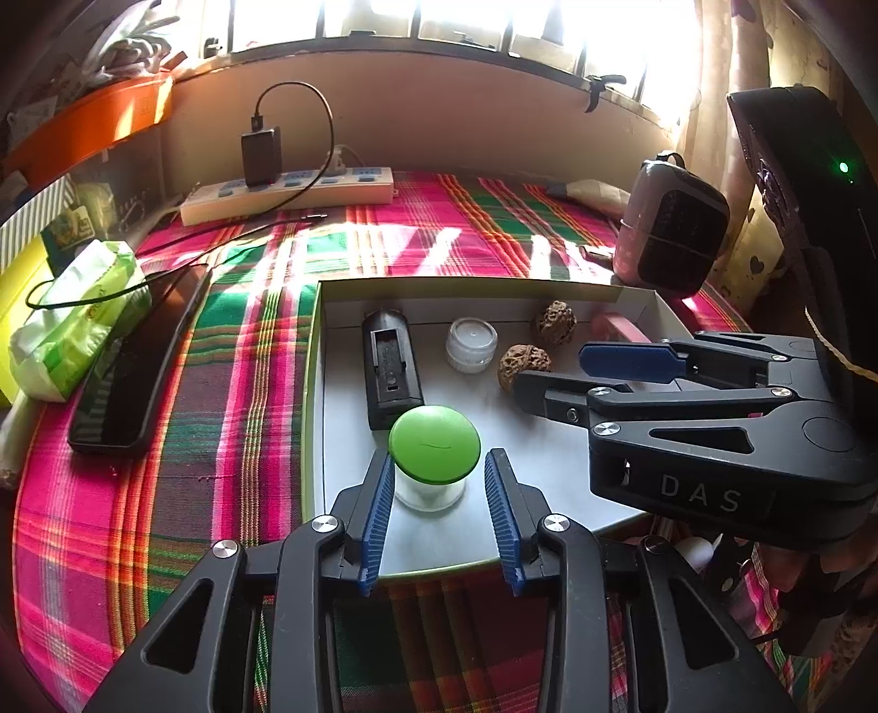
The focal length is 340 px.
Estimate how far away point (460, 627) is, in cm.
10.2
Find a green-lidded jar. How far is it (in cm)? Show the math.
Pixel: (434, 441)
Edge pixels: (393, 458), (478, 458)
Size in pixels = 478 - 393 = 85 px
Physical size ≈ 3.0 cm
Depth = focal length × physical size / size in pixels = 340 × 3.0 / 85 = 12.0 cm
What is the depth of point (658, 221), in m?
0.23
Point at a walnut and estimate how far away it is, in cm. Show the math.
Pixel: (522, 357)
Edge pixels: (497, 376), (544, 351)
Size in pixels = √((544 - 497)² + (376 - 351)²) = 53 px
Physical size ≈ 2.8 cm
Depth = focal length × physical size / size in pixels = 340 × 2.8 / 53 = 18.0 cm
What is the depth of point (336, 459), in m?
0.14
